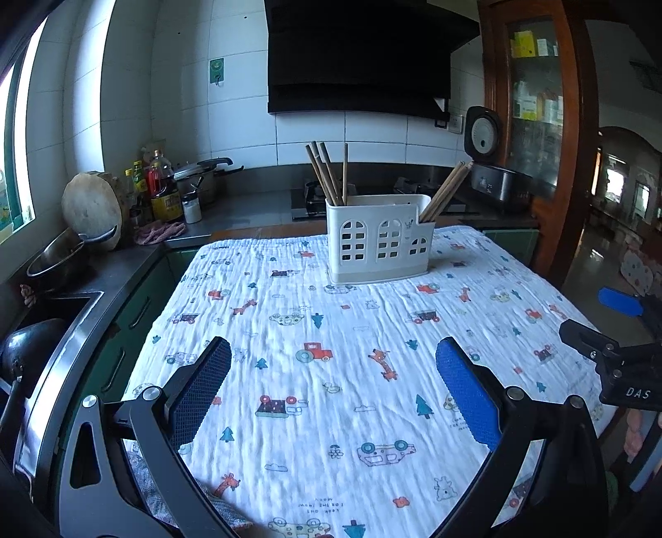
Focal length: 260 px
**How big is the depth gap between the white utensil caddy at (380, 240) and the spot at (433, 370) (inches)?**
5.6

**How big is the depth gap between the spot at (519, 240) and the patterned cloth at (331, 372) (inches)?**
24.3

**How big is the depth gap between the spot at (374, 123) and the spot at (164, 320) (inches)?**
30.0

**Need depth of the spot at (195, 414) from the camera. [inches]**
2.7

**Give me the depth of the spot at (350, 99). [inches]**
38.8

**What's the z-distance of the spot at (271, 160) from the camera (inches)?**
44.6

